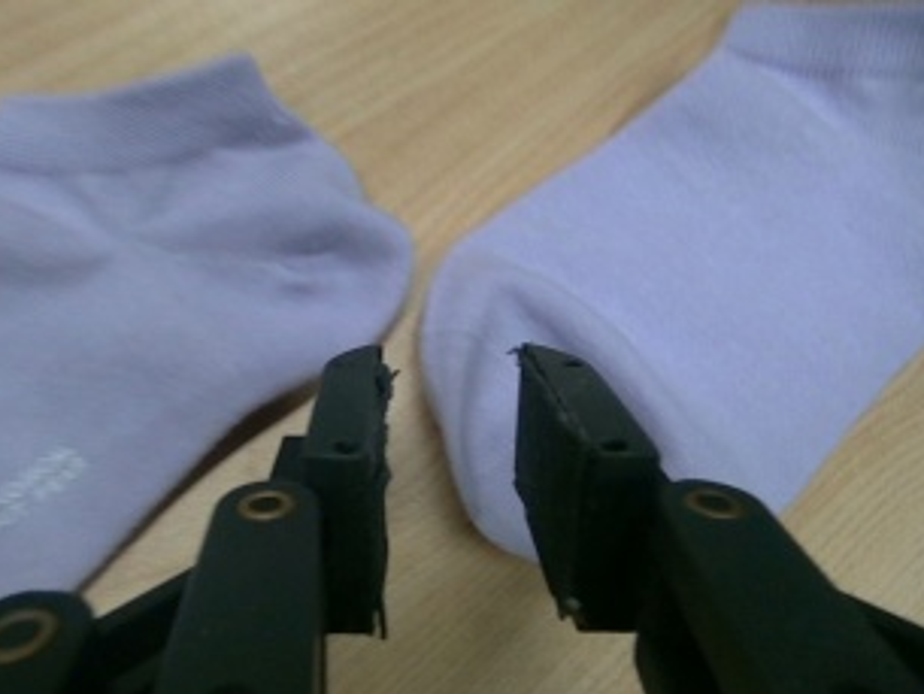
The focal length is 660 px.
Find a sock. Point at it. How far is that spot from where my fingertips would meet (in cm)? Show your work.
Where the fingertips would meet: pixel (444, 401), depth ≈ 11.2 cm
Sock: pixel (746, 256), depth ≈ 14.7 cm
Ahead = object depth − fingertip depth = 14.7 − 11.2 = 3.5 cm
Right of the fingertips ≈ 7.2 cm
Down from the fingertips ≈ -3.1 cm
Distance = √(ahead² + right² + down²) = √(3.5² + 7.2² + (-3.1)²) = 8.6 cm
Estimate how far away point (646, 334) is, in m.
0.14
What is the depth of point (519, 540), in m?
0.12
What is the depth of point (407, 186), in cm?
14.7
